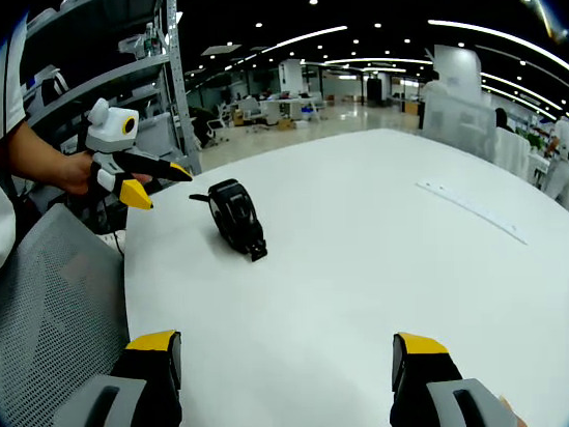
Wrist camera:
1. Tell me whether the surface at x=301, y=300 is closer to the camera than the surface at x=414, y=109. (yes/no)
Yes
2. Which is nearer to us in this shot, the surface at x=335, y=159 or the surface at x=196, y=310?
Looks like the surface at x=196, y=310.
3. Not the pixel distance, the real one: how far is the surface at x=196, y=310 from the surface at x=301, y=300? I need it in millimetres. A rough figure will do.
117 mm or so.
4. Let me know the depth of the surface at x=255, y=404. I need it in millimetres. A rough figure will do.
Approximately 126 mm.
